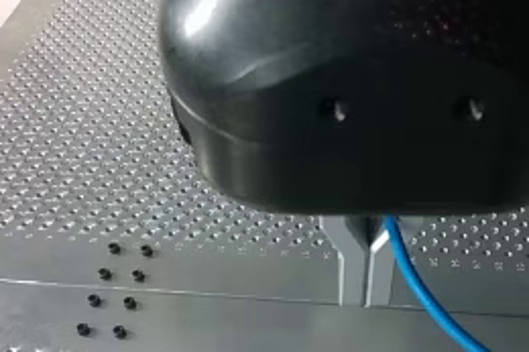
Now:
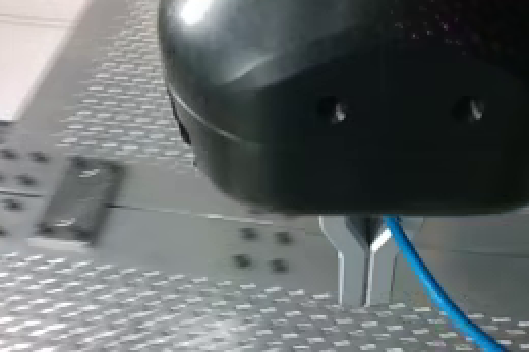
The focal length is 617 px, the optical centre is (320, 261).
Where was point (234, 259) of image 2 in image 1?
[80, 330]
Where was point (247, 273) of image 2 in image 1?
[91, 345]
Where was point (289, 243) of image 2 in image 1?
[139, 312]
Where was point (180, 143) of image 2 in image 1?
[40, 214]
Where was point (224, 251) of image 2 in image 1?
[71, 322]
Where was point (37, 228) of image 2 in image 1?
out of view
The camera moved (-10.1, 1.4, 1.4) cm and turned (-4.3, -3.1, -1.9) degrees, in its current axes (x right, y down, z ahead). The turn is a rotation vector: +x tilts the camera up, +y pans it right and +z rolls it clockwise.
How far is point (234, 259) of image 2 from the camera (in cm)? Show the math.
In image 1: (80, 330)
Lens distortion: small
With the camera's turn undone = (80, 330) rotated by (4.3, 3.1, 1.9) degrees = (117, 275)
Shift in x = 117 − 234 = -117 px
Pixels from centre = 117 − 320 = -203 px
Depth = (focal length × move right − pixels from centre × move ahead) / shift = (617 × (-10.1) − (-203) × 1.4) / (-117) = (-6231.7 − (-284.2)) / (-117) = -5947.5 / (-117) = 50.8 cm
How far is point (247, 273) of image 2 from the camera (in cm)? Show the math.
In image 1: (91, 345)
Lens distortion: small
With the camera's turn undone = (91, 345) rotated by (4.3, 3.1, 1.9) degrees = (128, 290)
Shift in x = 128 − 247 = -119 px
Pixels from centre = 128 − 320 = -192 px
Depth = (focal length × move right − pixels from centre × move ahead) / shift = (617 × (-10.1) − (-192) × 1.4) / (-119) = (-6231.7 − (-268.8)) / (-119) = -5962.9 / (-119) = 50.1 cm
